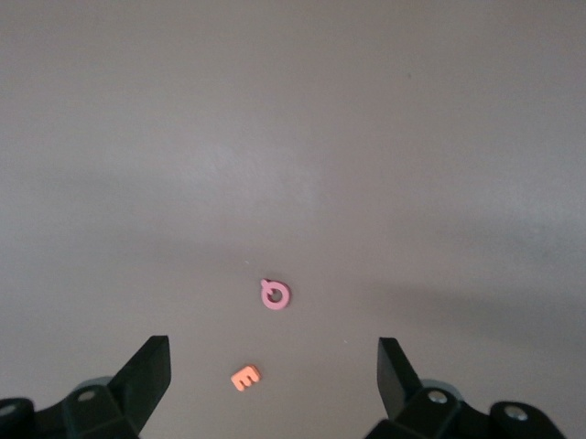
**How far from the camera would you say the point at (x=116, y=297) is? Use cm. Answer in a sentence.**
Looking through the camera, the point at (x=116, y=297) is about 46.5 cm away.

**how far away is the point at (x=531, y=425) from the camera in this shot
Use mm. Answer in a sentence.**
The camera sees the point at (x=531, y=425) at a depth of 91 mm.

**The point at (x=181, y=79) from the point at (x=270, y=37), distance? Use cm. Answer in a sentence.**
The distance from the point at (x=181, y=79) to the point at (x=270, y=37) is 11.8 cm.

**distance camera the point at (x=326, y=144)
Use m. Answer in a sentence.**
In this image, the depth of the point at (x=326, y=144) is roughly 0.398 m.

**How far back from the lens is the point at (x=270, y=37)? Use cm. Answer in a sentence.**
The point at (x=270, y=37) sits 40.3 cm from the camera.

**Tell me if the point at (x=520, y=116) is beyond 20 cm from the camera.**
Yep.

